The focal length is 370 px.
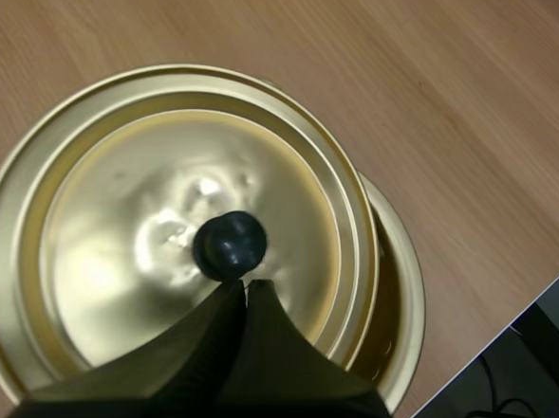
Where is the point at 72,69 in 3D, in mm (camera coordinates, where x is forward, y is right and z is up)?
(294, -165, 112)

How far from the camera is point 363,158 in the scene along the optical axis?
30.2 cm

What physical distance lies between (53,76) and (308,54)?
0.701 feet

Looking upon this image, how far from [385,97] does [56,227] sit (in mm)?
284

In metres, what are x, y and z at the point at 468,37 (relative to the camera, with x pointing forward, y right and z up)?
(0.380, 0.201, 0.183)

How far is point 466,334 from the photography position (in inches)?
10.22

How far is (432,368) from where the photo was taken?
0.248 meters

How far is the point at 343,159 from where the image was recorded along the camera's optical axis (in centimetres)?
15.4

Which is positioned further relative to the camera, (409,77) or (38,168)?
(409,77)

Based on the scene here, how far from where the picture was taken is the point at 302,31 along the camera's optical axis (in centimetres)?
34.7

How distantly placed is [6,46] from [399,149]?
0.329 m

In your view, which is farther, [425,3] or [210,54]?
[425,3]

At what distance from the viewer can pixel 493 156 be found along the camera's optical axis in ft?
1.062

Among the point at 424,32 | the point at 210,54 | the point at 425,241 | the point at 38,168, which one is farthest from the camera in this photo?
the point at 424,32

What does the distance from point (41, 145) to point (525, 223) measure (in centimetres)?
33.9

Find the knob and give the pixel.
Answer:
[229, 244]

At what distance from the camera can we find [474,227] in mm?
293

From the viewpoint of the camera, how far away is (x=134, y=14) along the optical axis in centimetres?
32.5

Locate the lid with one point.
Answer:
[110, 258]
